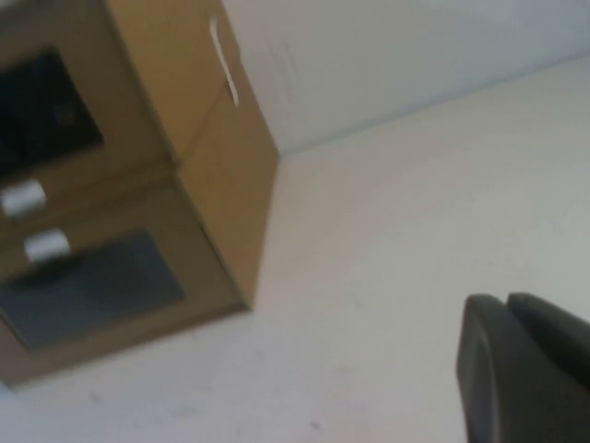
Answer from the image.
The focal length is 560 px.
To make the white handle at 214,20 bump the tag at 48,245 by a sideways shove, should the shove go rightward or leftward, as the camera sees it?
leftward
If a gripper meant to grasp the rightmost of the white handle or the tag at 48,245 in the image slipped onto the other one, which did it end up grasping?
the tag
